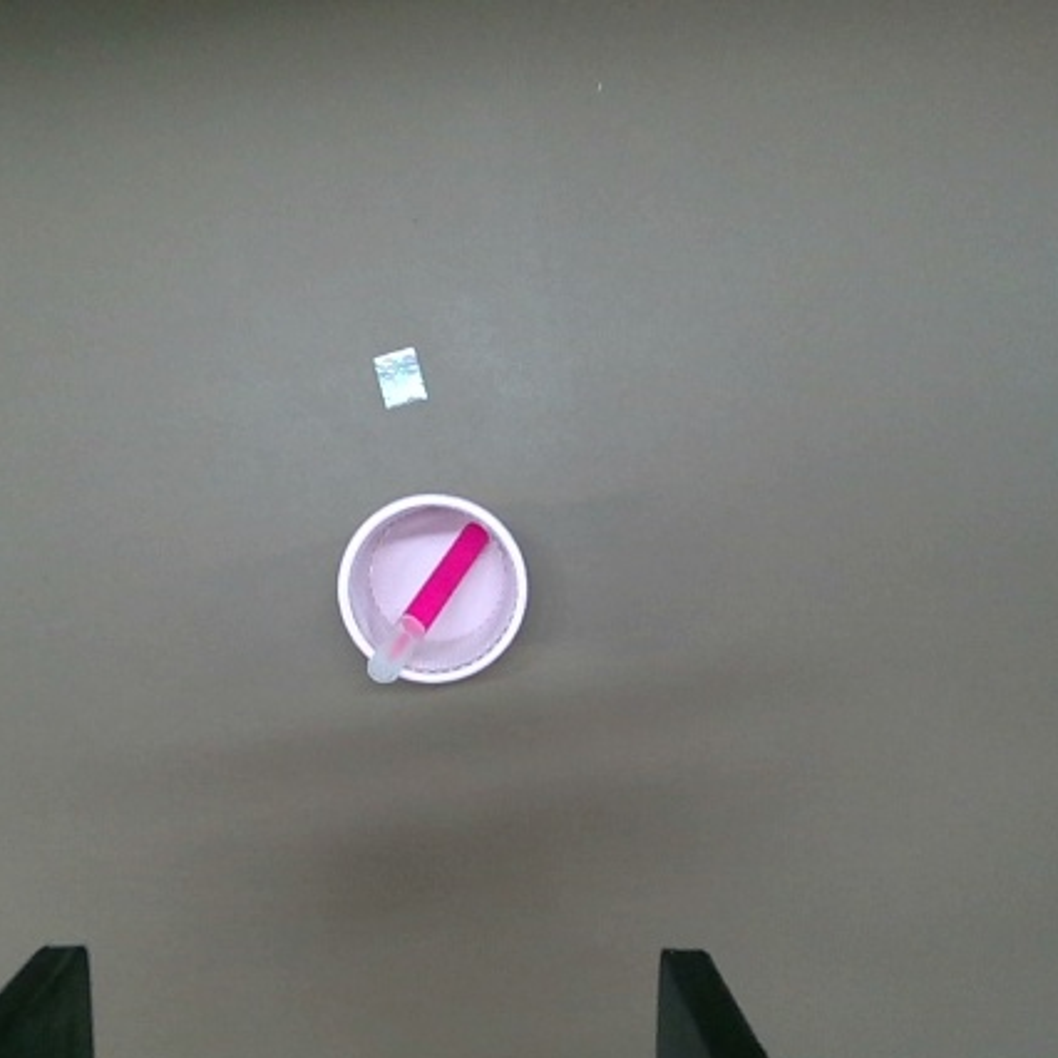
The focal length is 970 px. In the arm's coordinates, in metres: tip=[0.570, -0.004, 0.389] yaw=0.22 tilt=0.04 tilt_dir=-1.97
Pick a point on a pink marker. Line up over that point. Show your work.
Pink marker: pixel (396, 651)
Spot straight below the gripper: (437, 636)
Offset right in the picture ≈ -0.019 m
Offset up in the picture ≈ 0.001 m
Picture right, in the arm's axes = (cos(yaw), sin(yaw)) = (cos(0.22), sin(0.22)) = (0.976, 0.218)
Picture up, in the arm's axes = (-sin(yaw), cos(yaw)) = (-0.218, 0.976)
Move = offset right × picture right + offset up × picture up = -0.019 × (0.976, 0.218) + 0.001 × (-0.218, 0.976) = (-0.019, -0.003) m
New position = tip + move = (0.570, -0.004) + (-0.019, -0.003) = (0.551, -0.007) m
Length of the move = √((-0.019)² + (-0.003)²) = 0.019 m
Lined up before moving (within 0.02 m)? 0.019 < 0.02, so yes
